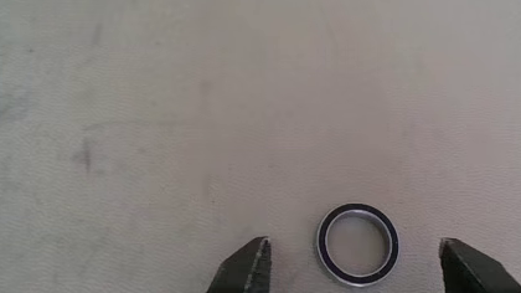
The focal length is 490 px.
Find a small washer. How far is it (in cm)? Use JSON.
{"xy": [352, 209], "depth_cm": 11.3}
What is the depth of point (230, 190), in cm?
11.6
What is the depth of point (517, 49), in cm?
14.2
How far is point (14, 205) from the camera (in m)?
0.111
